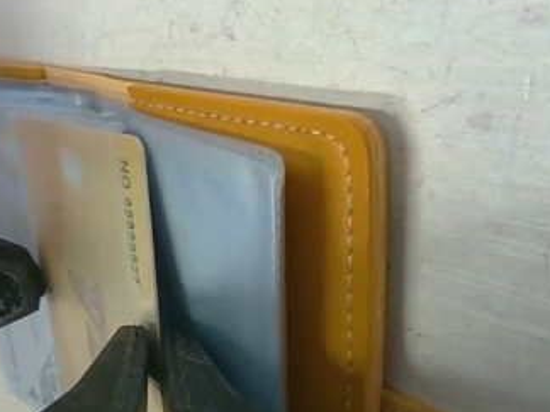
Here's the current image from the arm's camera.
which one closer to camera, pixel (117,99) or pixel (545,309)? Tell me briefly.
It looks like pixel (545,309) is nearer.
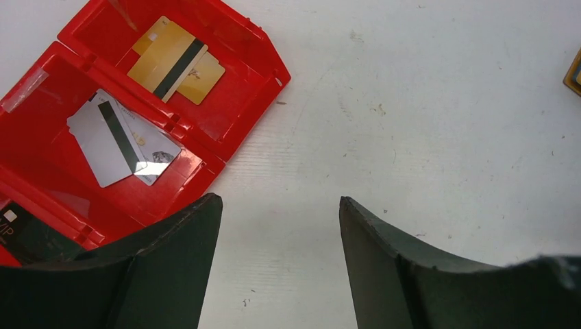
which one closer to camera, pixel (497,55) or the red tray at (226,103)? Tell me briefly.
It looks like the red tray at (226,103) is nearer.
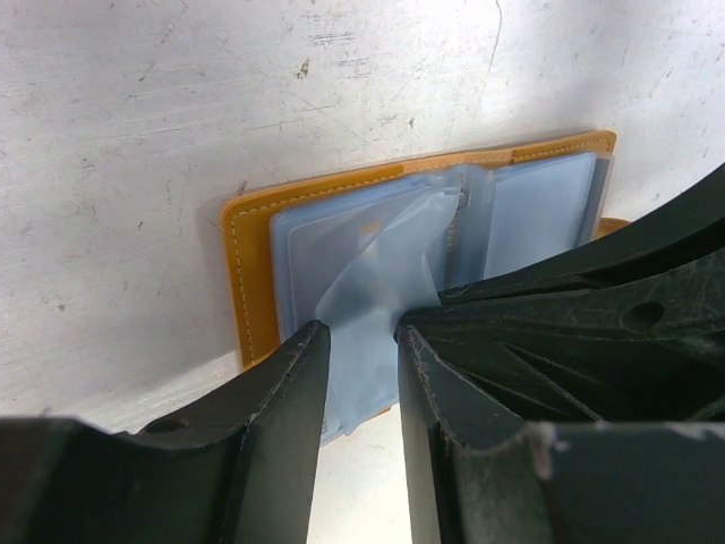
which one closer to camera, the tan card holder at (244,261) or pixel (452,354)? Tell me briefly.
It looks like the tan card holder at (244,261) is nearer.
